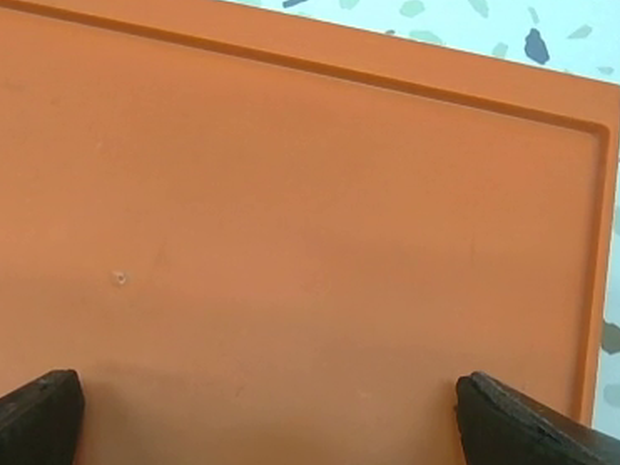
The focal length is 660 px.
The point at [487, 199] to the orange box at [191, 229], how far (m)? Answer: Approx. 0.075 metres.
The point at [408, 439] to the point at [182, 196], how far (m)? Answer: Approx. 0.080 metres.
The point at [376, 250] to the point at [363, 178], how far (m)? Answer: Approx. 0.019 metres.
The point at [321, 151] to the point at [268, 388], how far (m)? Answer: Approx. 0.062 metres.
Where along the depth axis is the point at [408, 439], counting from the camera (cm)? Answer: Approx. 14.9 centimetres.
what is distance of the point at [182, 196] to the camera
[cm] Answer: Approx. 16.6 centimetres.
